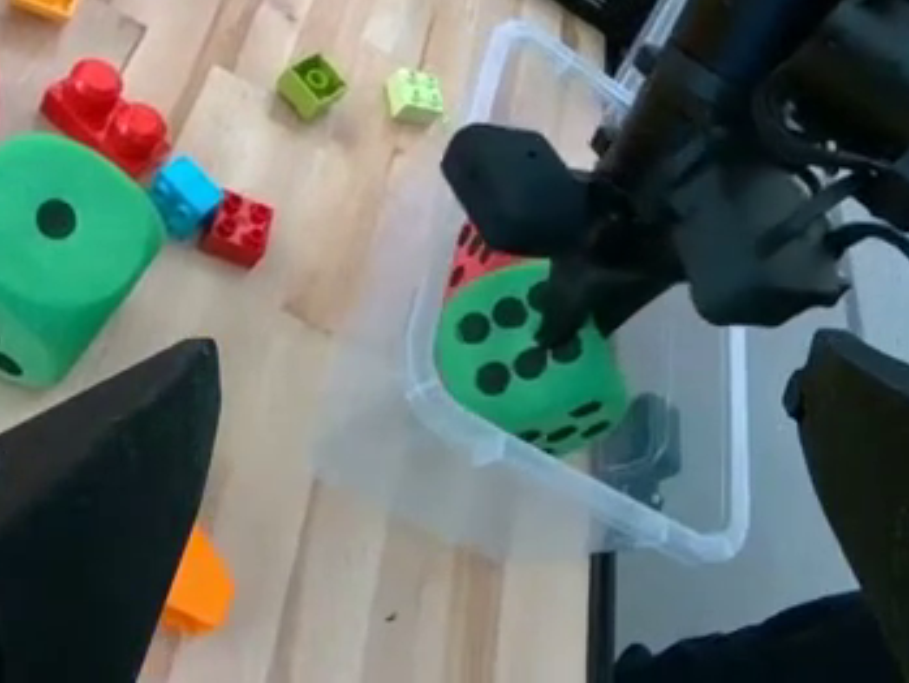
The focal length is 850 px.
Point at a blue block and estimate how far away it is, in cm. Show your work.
Location: (188, 196)
Edge pixels: (157, 173), (205, 221)
Size in pixels = √((205 - 157)² + (221 - 173)²) = 68 px
Real size ≈ 3.5 cm
Distance from the camera = focal length × real size / size in pixels = 850 × 3.5 / 68 = 43.8 cm
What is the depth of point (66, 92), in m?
0.435
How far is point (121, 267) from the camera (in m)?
0.346
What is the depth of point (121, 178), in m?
0.367
